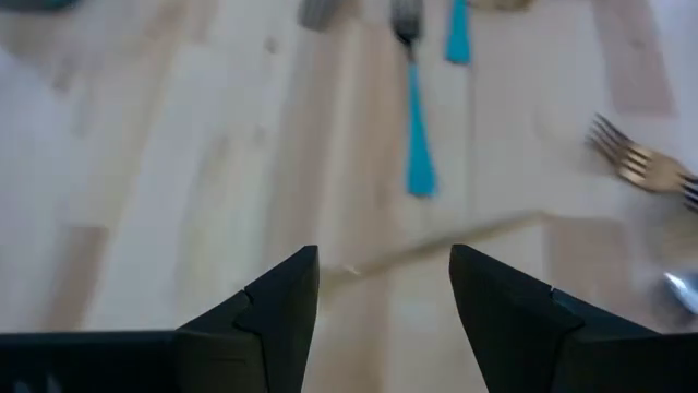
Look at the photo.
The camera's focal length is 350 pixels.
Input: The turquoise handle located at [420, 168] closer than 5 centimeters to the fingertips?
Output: no
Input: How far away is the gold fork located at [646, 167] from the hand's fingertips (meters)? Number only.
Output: 0.198
